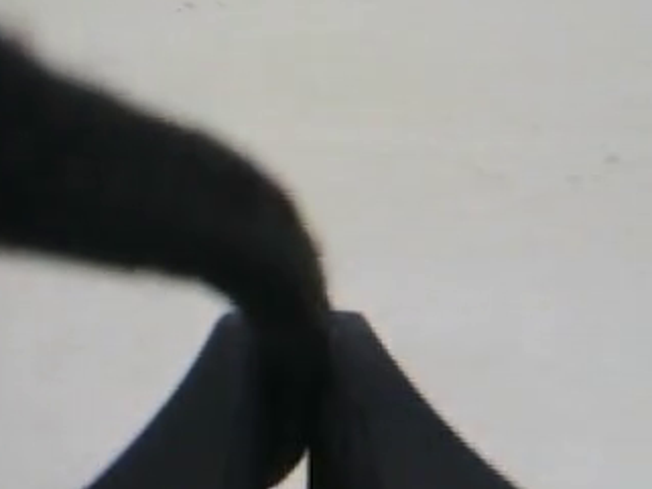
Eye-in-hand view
sensor-to-spot at pixel 590,281 distance (metres) = 0.325
sensor-to-spot at pixel 606,441 distance (metres) = 0.306
sensor-to-spot at pixel 498,343 distance (metres) = 0.323
sensor-to-spot at pixel 112,487 distance (metres) = 0.081
